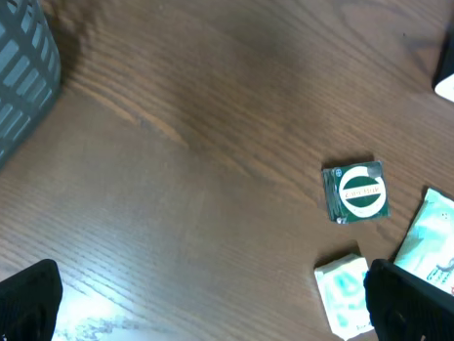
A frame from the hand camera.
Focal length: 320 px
<question>How far off is the green packet from the hand's fingertips (centimetres)?</question>
<answer>29.8</answer>
